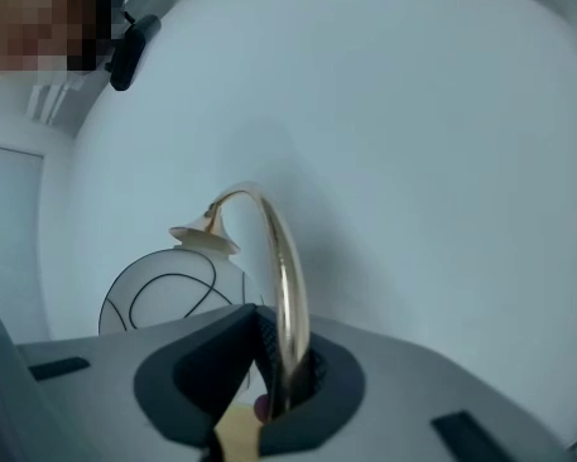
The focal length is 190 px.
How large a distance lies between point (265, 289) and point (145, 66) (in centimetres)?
125.0

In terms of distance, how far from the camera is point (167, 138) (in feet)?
1.69

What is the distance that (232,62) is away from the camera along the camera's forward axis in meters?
0.43

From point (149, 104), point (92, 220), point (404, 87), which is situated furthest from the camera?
point (92, 220)

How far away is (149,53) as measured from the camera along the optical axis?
0.62m

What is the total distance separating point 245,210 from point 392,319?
0.37 metres

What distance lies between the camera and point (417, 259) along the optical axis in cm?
32.2

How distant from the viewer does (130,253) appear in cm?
57.1

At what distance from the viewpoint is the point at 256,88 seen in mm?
407

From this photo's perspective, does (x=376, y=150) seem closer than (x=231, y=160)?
Yes

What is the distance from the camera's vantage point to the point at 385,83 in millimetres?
320

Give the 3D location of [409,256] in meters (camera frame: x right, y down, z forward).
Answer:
(0.219, 0.049, 0.326)

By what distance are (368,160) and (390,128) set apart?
0.272ft

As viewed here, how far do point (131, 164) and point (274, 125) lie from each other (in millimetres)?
641

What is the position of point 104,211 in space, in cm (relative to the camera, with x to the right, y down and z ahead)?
(-90.4, -7.4, 67.7)

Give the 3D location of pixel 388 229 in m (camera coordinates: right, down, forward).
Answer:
(0.181, -0.001, 0.337)

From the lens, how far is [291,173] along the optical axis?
38.7cm

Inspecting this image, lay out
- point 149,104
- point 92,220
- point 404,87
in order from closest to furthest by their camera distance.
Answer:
point 404,87, point 149,104, point 92,220

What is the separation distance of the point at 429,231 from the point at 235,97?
546 millimetres

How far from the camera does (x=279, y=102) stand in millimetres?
390

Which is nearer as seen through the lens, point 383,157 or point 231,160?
point 383,157

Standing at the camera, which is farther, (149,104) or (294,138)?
(149,104)

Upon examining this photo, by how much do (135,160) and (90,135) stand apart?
104.4 centimetres
